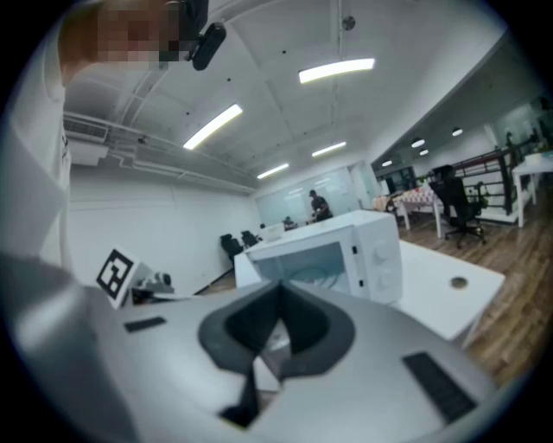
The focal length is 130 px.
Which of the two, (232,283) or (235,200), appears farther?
(235,200)

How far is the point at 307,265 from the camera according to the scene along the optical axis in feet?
1.975

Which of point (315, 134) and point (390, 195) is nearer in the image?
point (390, 195)

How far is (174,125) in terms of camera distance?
2058 mm

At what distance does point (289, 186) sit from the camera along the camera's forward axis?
18.975 ft

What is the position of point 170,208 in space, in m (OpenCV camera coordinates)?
(-2.601, -0.244, 2.586)

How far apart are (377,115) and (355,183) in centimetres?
279.9

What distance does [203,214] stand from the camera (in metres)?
3.471

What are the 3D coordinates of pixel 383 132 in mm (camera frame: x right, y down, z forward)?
(3081, -2545, 2863)

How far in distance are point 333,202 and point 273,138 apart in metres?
3.387

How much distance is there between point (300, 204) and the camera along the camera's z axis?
18.583ft

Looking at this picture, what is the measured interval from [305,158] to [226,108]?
449.7 centimetres

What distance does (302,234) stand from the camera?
419mm

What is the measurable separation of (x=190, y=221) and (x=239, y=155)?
301.0cm

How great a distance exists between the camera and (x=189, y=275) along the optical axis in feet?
8.397

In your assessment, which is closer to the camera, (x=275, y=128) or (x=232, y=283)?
(x=232, y=283)

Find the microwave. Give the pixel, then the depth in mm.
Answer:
(346,251), 318 mm

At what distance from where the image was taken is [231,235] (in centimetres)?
336.4
